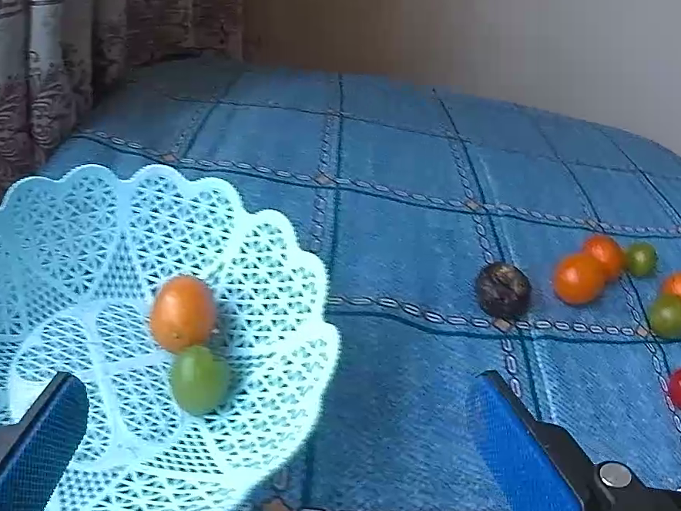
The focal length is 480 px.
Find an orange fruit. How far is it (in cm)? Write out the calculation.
Location: (182, 315)
Edge pixels: (170, 279), (192, 345)
Size in pixels = √((192 - 170)² + (345 - 279)²) = 70 px
Real size ≈ 3.3 cm
Depth = focal length × real size / size in pixels = 480 × 3.3 / 70 = 22.6 cm
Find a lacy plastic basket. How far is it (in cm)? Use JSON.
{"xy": [45, 284], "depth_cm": 24.9}
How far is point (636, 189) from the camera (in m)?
0.409
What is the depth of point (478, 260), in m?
0.314
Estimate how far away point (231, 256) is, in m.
0.253
